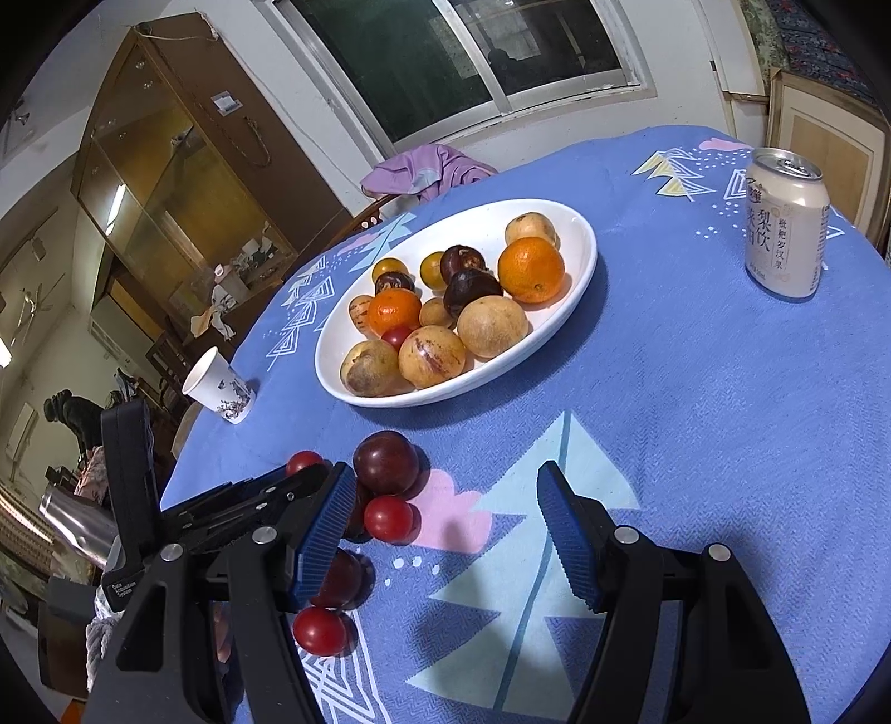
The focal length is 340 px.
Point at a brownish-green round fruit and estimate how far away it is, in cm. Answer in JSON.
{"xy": [493, 325], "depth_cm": 20.4}
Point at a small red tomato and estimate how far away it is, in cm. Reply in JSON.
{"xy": [388, 516], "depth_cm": 17.1}
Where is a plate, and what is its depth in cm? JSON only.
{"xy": [478, 227], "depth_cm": 34.2}
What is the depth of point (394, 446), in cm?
18.8
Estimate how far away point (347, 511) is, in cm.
10.9
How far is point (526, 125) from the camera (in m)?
0.970
